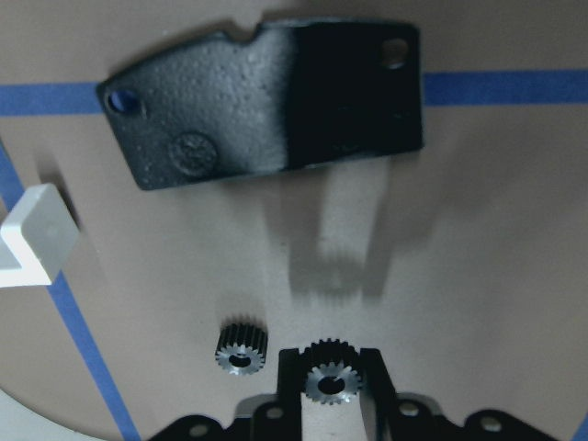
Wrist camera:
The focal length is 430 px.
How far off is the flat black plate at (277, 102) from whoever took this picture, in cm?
Estimated at 11.8 centimetres.
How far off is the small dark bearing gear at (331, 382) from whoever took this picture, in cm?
Estimated at 14.9 centimetres.
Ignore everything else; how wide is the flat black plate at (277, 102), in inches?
roughly 1.5 inches
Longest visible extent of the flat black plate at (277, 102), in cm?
8.8 centimetres, roughly.
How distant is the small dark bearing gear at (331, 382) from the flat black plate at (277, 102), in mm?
Somewhere around 96 millimetres.
